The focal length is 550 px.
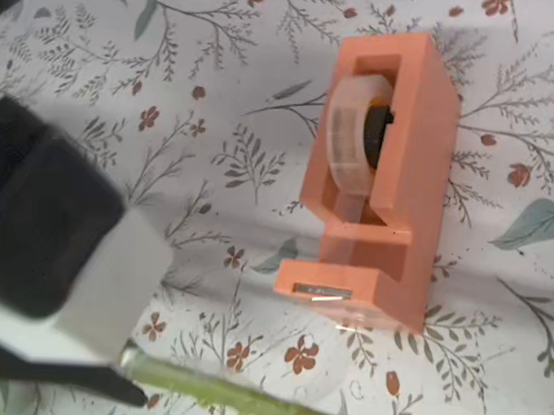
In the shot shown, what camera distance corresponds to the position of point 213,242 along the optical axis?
0.324m

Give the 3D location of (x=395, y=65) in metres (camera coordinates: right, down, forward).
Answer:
(0.053, -0.059, 0.235)

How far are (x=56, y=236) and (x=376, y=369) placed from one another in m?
0.161

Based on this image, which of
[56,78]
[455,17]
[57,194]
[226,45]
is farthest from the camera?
[56,78]

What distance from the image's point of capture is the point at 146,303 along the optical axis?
14.4 centimetres

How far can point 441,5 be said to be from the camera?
0.300 m

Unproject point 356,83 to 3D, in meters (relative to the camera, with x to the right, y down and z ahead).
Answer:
(0.033, -0.047, 0.219)

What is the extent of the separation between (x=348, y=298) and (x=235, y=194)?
14.1 centimetres

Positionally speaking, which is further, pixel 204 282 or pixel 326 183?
pixel 204 282

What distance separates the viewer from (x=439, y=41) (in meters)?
0.291

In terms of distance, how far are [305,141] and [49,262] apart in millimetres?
205

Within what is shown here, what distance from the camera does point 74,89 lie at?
17.87 inches

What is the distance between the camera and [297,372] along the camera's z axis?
267mm

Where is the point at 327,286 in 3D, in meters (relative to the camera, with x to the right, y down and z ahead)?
(0.021, 0.027, 0.208)

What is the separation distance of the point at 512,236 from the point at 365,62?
0.099m

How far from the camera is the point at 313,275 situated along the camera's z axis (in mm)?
213

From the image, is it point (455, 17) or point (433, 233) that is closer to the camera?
point (433, 233)

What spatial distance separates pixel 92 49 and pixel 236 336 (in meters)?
0.270

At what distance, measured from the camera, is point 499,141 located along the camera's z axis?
249mm

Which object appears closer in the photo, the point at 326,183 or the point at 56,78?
the point at 326,183

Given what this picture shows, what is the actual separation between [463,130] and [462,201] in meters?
0.037

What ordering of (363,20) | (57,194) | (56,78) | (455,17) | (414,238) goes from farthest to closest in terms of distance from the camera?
(56,78) > (363,20) > (455,17) > (414,238) > (57,194)

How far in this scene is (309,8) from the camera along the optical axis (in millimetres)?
357
